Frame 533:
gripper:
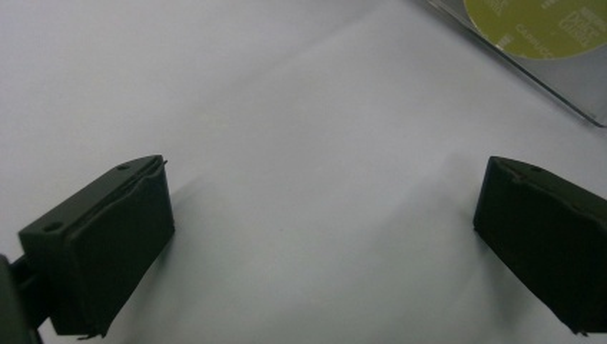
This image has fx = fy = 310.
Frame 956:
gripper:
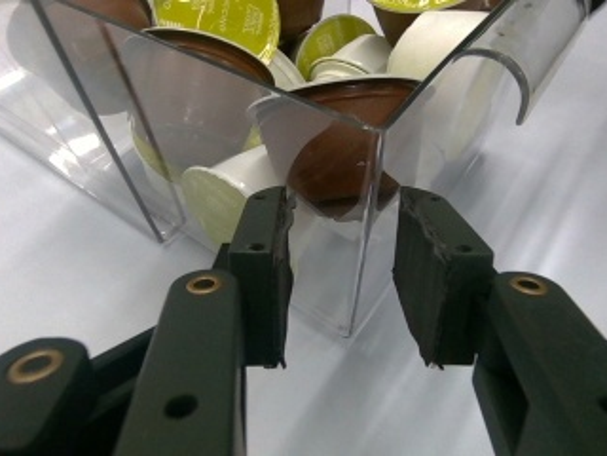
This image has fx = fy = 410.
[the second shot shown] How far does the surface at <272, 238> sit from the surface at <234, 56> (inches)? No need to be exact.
Approx. 3 inches
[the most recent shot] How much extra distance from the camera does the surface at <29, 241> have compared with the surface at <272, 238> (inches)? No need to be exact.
Approx. 4 inches
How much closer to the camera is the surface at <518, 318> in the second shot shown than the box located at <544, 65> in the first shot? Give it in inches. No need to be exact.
2 inches
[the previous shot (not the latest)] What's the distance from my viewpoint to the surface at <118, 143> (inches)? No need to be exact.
Approx. 4 inches
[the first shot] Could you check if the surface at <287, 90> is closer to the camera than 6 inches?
Yes
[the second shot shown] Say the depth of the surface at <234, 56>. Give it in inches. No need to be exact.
Approx. 5 inches
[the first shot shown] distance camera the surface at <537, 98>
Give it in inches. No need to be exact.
Approx. 5 inches
